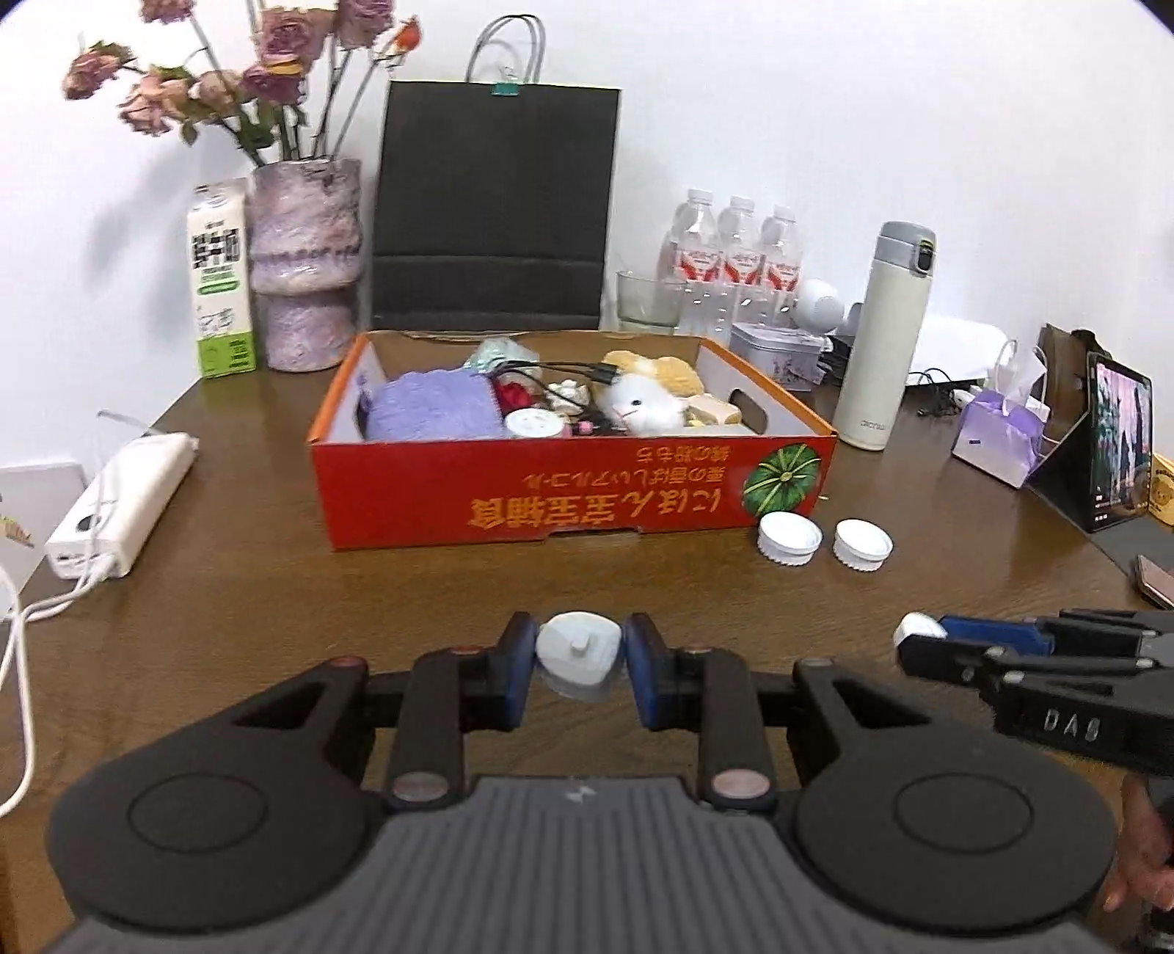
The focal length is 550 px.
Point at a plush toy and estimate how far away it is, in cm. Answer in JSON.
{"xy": [674, 372], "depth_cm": 47.3}
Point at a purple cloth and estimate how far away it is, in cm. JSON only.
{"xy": [434, 405], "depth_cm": 37.7}
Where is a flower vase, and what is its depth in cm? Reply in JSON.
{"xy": [303, 207], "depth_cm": 44.6}
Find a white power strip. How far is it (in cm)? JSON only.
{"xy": [140, 478], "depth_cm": 28.6}
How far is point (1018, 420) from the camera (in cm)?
45.7
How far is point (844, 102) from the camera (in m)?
0.580
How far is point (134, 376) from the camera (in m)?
0.578
